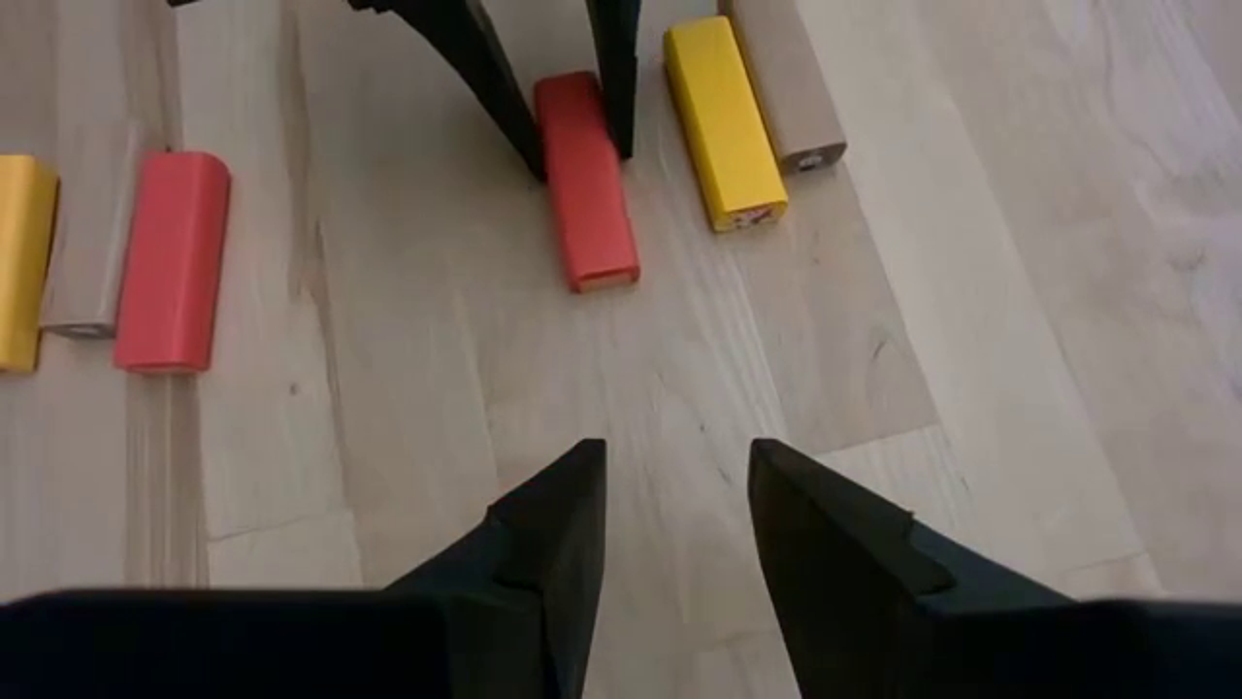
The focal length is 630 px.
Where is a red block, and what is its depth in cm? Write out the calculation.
Pixel: (165, 317)
Edge pixels: (160, 371), (184, 154)
Size in pixels = sqrt((184 - 160)^2 + (371 - 154)^2) = 218 px
Real size: about 7.5 cm
Distance = focal length * real size / size in pixels = 630 * 7.5 / 218 = 21.7 cm
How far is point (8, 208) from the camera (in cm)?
21.0
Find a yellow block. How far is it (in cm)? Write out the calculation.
Pixel: (722, 123)
Edge pixels: (685, 134), (759, 112)
Size in pixels = sqrt((759 - 685)^2 + (134 - 112)^2) = 77 px
Real size: about 2.6 cm
Distance = focal length * real size / size in pixels = 630 * 2.6 / 77 = 21.3 cm
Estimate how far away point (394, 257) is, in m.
0.218
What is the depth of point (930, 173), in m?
0.220
